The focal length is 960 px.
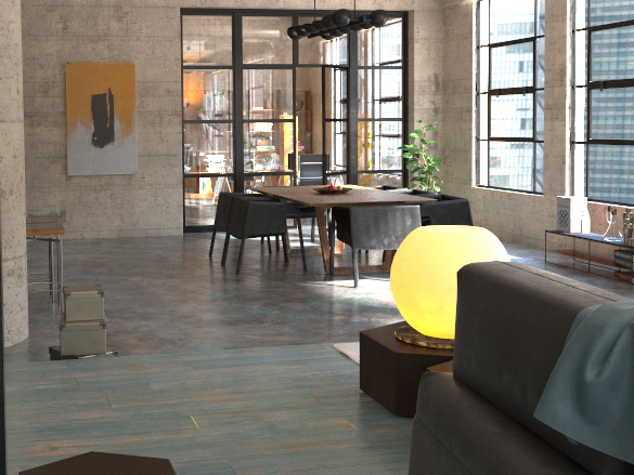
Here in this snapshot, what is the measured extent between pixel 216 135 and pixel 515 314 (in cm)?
1129

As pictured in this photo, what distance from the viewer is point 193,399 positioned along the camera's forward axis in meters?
3.74

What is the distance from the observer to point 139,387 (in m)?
3.89

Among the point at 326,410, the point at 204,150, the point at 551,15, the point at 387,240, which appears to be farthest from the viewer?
the point at 204,150

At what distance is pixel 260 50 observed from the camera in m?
13.4

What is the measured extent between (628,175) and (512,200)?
2245 mm

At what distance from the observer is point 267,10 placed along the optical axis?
43.7 feet

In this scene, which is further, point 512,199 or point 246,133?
point 246,133

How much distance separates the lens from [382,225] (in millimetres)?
9042

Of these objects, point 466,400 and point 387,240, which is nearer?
point 466,400

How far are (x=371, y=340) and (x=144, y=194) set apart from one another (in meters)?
9.51

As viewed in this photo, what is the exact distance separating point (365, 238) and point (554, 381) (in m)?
7.01

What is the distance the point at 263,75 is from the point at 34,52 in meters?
3.20

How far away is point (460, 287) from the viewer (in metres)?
2.64

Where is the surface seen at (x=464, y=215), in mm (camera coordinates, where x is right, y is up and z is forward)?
(1467, 224, 9834)

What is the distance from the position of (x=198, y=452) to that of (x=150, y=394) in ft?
2.34

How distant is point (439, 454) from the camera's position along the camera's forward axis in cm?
254

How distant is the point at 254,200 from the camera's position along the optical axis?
33.9 ft

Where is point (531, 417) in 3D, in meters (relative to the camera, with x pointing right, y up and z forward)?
(0.47, -0.39, 2.20)

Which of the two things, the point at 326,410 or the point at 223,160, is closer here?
the point at 326,410

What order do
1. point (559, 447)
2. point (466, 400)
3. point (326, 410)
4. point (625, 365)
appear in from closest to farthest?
point (625, 365) < point (559, 447) < point (466, 400) < point (326, 410)

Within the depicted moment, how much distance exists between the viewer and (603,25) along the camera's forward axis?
10.4 metres

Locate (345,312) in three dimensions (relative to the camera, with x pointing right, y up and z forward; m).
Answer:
(0.22, -0.59, 7.80)
